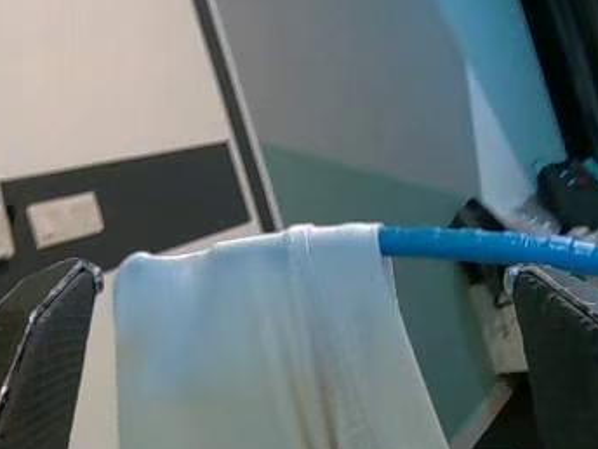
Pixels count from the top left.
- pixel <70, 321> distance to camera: 0.091 m.
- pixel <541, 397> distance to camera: 0.098 m.
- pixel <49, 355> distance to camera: 0.083 m.
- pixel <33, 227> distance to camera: 1.087 m.
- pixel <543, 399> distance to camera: 0.097 m.
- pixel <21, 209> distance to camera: 1.082 m.
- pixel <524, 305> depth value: 0.105 m.
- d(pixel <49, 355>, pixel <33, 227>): 1.076 m.
